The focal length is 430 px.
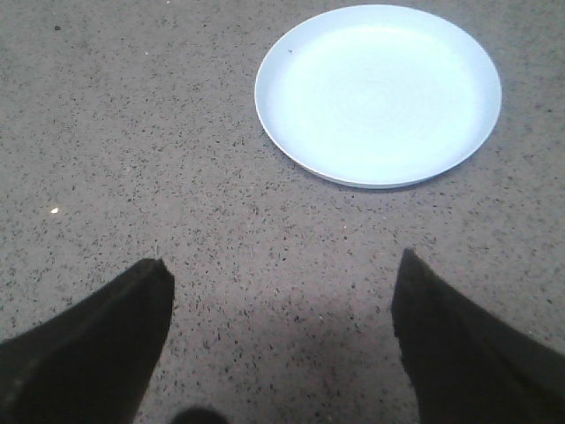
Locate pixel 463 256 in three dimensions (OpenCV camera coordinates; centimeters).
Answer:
(11.3, 4.0, 27.5)

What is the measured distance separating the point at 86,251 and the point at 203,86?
166 mm

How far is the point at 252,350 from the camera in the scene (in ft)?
0.845

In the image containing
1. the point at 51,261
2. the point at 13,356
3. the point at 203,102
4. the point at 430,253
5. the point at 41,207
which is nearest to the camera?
the point at 13,356

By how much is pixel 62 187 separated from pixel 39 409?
301 mm

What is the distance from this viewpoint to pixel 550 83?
0.342 meters

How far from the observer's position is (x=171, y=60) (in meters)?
0.397

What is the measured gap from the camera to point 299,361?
251mm

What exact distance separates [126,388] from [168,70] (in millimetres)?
345

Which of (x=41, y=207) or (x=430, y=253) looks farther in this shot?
(x=41, y=207)

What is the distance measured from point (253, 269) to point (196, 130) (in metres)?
0.131

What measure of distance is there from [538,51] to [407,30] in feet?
0.354

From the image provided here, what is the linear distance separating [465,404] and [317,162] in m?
0.246

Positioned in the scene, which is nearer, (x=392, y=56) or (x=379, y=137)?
(x=379, y=137)

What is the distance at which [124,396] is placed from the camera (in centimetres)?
8.8

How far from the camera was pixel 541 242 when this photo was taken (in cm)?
27.4

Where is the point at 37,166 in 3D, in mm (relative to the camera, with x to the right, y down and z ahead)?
(-195, -21, 346)

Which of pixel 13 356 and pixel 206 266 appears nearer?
pixel 13 356

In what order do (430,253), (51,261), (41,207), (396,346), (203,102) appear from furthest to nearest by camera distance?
(203,102), (41,207), (51,261), (430,253), (396,346)

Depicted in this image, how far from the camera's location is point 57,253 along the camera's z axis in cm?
30.4

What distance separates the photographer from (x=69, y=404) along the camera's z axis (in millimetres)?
71

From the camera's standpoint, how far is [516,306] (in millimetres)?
255

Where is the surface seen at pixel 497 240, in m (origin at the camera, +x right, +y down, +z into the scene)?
(0.136, 0.031, 0.278)
